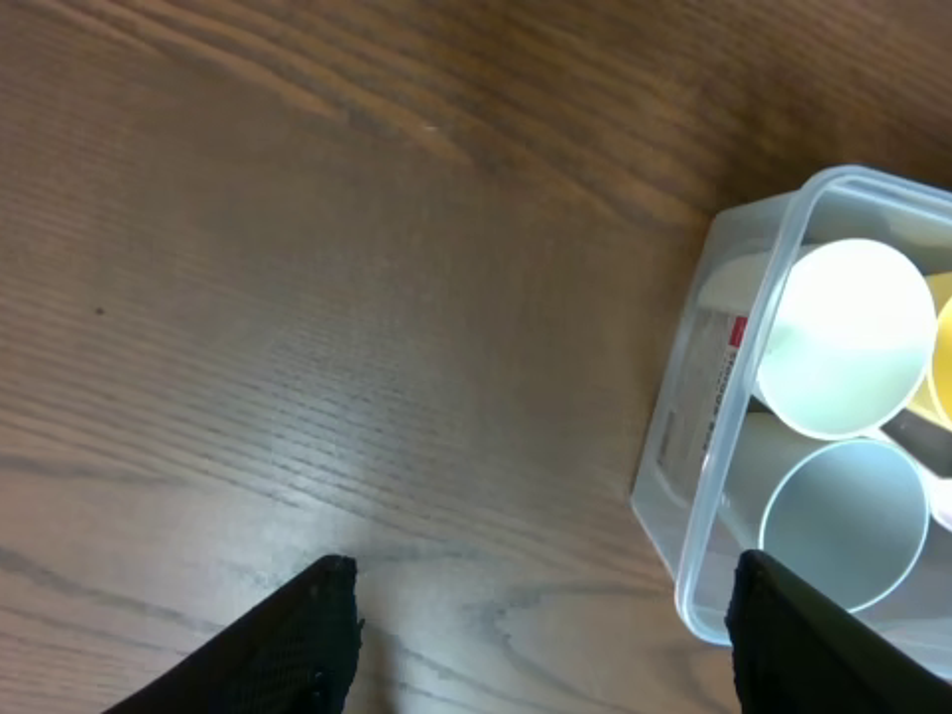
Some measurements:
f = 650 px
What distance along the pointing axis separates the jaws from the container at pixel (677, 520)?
139 millimeters.
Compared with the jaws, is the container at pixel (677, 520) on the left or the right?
Right.
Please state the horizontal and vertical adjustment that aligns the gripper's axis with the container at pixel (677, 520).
Right by 61 millimeters, down by 104 millimeters.
